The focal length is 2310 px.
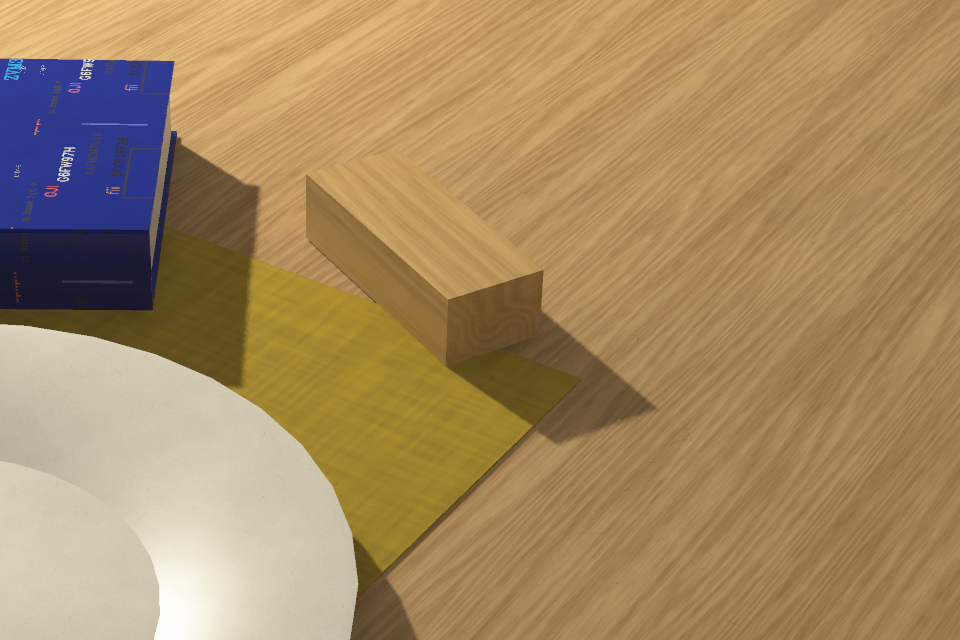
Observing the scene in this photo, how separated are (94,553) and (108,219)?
5.40 inches

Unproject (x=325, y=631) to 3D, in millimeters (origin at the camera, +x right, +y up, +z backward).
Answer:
(-39, -79, -586)

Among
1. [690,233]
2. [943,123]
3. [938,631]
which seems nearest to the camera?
[938,631]

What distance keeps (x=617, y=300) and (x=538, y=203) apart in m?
0.066

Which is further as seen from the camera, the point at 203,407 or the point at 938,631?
the point at 203,407

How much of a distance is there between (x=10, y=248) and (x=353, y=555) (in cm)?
17.8

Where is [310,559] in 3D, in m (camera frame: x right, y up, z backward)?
(-0.045, -0.063, -0.611)

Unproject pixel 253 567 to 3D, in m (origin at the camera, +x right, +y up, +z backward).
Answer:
(-0.060, -0.066, -0.611)

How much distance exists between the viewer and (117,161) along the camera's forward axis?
2.474 ft

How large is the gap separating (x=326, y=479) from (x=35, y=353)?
4.24 inches

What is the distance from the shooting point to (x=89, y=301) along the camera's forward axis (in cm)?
73.1

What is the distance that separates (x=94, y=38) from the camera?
895 mm

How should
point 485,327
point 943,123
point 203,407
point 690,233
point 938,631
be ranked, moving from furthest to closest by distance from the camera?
point 943,123 → point 690,233 → point 485,327 → point 203,407 → point 938,631

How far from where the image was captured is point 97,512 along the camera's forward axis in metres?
0.640

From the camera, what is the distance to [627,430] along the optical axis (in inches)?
27.19

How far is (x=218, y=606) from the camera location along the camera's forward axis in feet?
1.971

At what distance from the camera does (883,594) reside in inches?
24.84

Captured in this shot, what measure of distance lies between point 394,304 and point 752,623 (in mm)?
174

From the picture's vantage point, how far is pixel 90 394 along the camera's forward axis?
2.210ft

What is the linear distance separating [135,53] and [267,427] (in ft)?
0.898

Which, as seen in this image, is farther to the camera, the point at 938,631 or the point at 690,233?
the point at 690,233

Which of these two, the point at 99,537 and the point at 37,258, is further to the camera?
the point at 37,258

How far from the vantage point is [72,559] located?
62.3 cm
